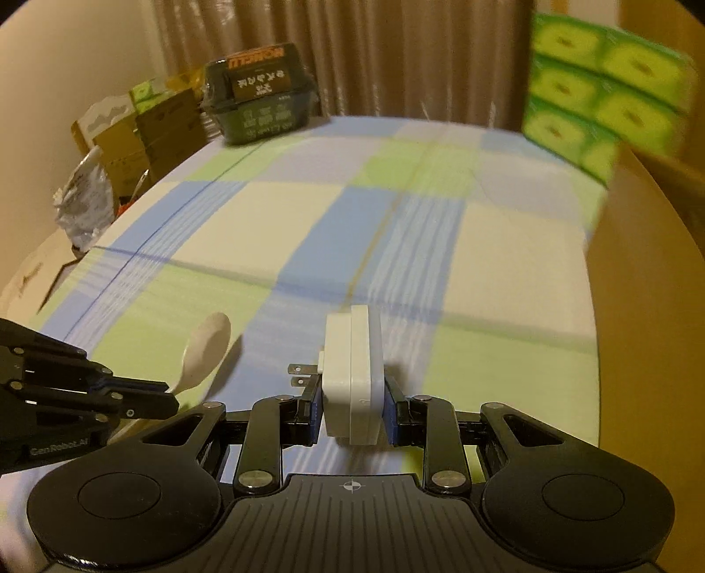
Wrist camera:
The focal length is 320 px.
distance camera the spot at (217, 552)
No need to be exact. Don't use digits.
Thirty-eight millimetres

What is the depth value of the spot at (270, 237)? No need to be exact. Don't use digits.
Three hundred twenty-three millimetres

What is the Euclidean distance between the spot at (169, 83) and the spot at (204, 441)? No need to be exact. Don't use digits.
One thousand five hundred forty-two millimetres

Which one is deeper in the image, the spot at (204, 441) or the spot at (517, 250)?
The spot at (517, 250)

